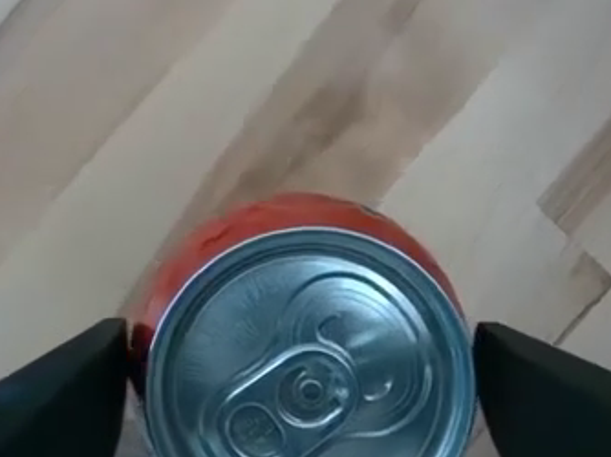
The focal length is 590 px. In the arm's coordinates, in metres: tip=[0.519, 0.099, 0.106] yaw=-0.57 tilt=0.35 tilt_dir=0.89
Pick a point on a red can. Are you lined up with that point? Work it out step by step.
Red can: pixel (302, 340)
Going straight down, the gripper lands at: (303, 347)
Error right in the image: about -0.001 m
Error up in the image: about 0.004 m
Image right, in the arm's axes = (cos(yaw), sin(yaw)) = (cos(-0.57), sin(-0.57)) = (0.842, -0.540)
Image up, in the arm's axes = (-sin(yaw), cos(yaw)) = (0.540, 0.842)
Move = error right * image right + error up * image up = -0.001 * (0.842, -0.540) + 0.004 * (0.540, 0.842) = (0.001, 0.004) m
Target = tip + move = (0.519, 0.099) + (0.001, 0.004) = (0.520, 0.103) m
Length of the move = sqrt(0.001^2 + 0.004^2) = 0.004 m
Lined up (within 0.02 m)? 0.004 < 0.02, so yes
